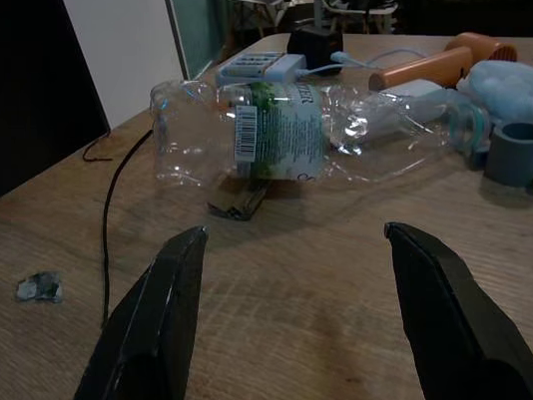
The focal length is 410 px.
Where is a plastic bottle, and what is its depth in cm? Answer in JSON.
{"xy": [300, 132], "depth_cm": 22.3}
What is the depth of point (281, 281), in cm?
19.2
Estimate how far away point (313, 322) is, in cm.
17.0
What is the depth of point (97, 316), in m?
0.186
